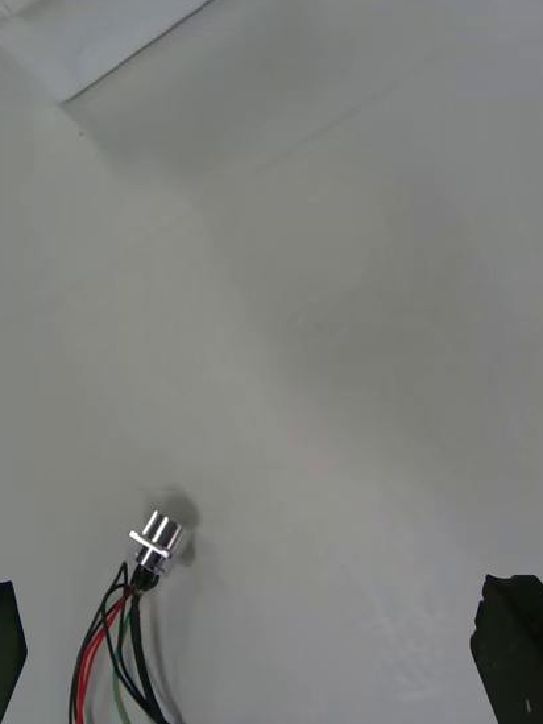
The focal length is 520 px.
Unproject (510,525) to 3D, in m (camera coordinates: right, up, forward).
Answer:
(0.126, -0.086, 0.273)

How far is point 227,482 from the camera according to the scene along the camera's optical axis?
310mm

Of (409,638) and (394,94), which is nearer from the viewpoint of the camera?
(409,638)

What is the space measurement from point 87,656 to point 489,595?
0.960ft

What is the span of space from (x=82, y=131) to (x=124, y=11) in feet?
0.278

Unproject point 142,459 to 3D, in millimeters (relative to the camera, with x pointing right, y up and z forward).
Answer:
(-81, -62, 323)

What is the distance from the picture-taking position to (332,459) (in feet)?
0.980

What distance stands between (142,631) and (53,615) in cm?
6.1

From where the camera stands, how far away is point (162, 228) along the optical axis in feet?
1.144

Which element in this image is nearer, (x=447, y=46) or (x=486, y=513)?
(x=486, y=513)

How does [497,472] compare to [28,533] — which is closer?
[497,472]

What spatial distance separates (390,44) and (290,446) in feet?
0.878

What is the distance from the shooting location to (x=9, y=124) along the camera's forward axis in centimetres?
39.3

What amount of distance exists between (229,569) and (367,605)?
79 millimetres

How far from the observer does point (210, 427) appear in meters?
0.318

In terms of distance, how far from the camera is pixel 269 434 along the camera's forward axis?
1.014 feet

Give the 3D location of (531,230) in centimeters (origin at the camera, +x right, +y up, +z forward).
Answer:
(14.9, 7.5, 29.7)

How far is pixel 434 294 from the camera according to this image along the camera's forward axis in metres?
0.303

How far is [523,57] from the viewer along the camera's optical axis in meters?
0.315

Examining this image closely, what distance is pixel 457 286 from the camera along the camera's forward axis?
0.986ft

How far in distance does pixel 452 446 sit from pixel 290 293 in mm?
130
